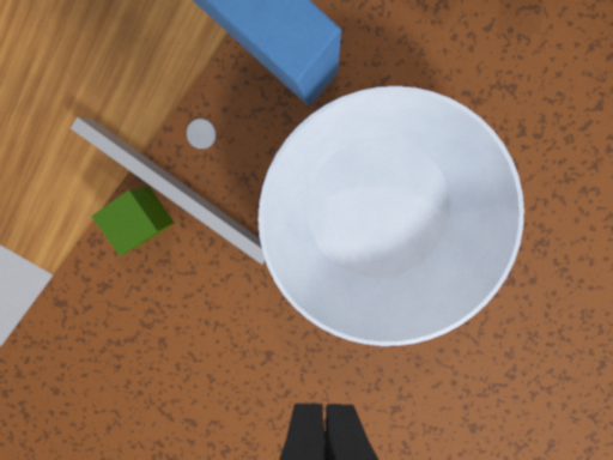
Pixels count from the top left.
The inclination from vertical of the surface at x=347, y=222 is 90°.
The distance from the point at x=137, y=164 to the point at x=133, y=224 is 4 cm.
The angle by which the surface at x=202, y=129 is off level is 0°.
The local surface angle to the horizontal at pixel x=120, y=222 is 0°.
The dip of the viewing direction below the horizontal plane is 79°.
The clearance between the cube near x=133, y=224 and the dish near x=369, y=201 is 7 cm.
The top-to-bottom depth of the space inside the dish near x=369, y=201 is 5 cm.
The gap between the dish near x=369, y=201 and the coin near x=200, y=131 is 6 cm.
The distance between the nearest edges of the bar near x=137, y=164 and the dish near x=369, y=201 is 2 cm.
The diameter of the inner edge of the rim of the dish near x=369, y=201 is 13 cm.
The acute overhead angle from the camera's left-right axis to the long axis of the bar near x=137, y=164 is 36°.
